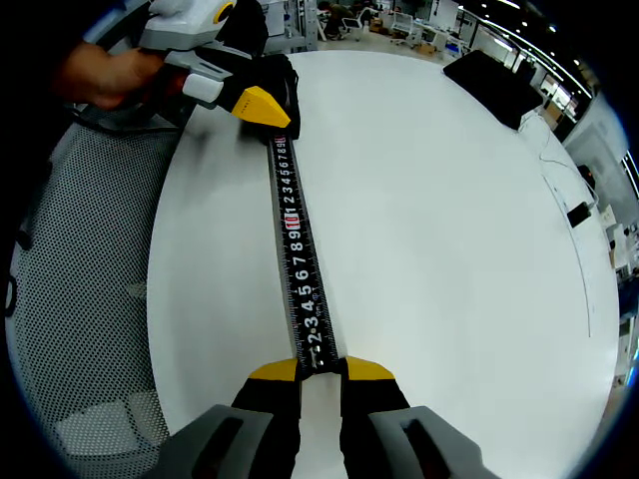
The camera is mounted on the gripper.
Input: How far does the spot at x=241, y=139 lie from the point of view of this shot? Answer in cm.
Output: Looks like 19.9 centimetres.
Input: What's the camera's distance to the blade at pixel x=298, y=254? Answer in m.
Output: It's roughly 0.126 metres from the lens.
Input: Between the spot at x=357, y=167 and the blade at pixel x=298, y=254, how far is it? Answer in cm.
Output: Around 10.6 centimetres, point to point.
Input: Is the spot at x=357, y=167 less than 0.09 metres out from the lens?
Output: no
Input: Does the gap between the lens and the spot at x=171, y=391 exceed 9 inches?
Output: no
